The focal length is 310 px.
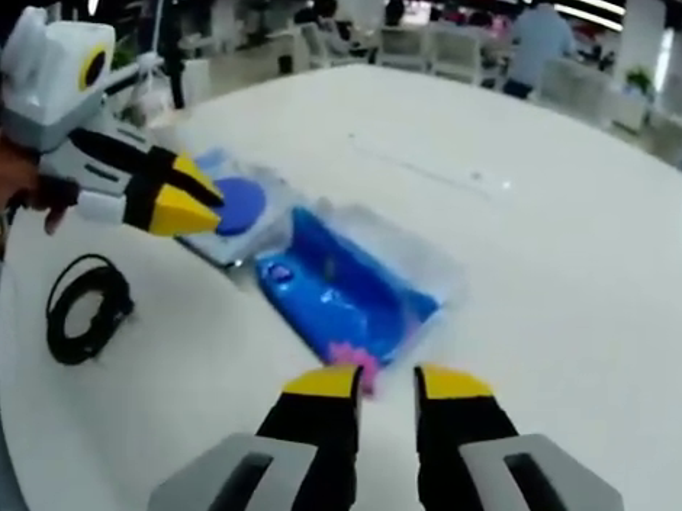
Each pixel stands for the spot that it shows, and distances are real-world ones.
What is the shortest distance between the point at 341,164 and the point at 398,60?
259.4cm

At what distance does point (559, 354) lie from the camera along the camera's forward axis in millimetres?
172

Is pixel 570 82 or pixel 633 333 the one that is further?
pixel 570 82

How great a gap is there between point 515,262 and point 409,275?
123 mm

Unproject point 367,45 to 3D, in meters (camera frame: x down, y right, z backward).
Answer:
(-1.829, 0.182, -2.235)

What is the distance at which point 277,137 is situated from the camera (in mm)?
460

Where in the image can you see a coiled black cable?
(87,311)

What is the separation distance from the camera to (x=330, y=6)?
2.10 m

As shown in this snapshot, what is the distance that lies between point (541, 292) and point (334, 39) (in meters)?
2.62

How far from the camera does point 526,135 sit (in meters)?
0.47

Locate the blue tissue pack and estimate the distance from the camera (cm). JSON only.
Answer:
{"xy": [340, 291], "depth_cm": 21.2}

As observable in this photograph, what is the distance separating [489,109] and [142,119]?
69.3 cm

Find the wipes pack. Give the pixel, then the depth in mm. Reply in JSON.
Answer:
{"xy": [241, 209], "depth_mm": 295}

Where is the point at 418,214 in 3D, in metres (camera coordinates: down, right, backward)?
(-0.041, 0.077, -0.298)

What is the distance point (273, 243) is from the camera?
0.25 metres

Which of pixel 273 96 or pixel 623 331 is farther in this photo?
pixel 273 96

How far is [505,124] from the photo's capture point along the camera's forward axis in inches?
19.97

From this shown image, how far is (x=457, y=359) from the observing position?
0.18 m

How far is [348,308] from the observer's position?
203mm
